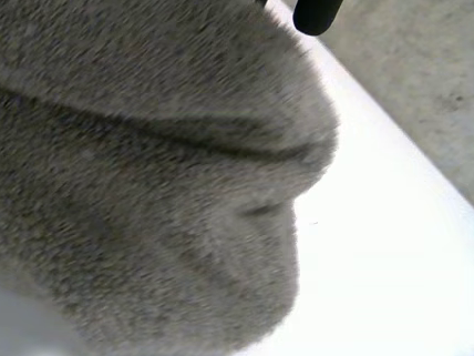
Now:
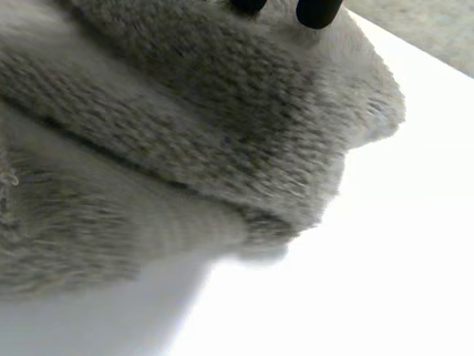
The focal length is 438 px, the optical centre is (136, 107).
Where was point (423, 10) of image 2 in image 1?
[459, 138]
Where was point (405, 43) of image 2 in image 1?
[430, 164]
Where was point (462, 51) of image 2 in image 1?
out of view
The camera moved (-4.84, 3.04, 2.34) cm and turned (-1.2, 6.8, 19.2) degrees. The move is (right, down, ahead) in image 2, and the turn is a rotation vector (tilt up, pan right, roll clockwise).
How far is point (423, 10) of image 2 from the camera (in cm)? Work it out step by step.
In image 1: (459, 138)
Lens distortion: too large to triangulate
Depth by eye: about 59.1 cm
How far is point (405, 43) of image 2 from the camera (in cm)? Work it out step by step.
In image 1: (430, 164)
Lens distortion: small
Corrected for the turn = (430, 164) rotated by (1.2, -6.8, -19.2) degrees = (361, 67)
Disparity in x = 361 - 405 = -44 px
Pixels from centre = 361 - 136 = 225 px
Depth = (focal length * move right - pixels from centre * move ahead) / disparity = (438 * (-4.84) - 225 * 2.34) / (-44) = (-2119.92 - 526.5) / (-44) = -2646.42 / (-44) = 60.1 cm
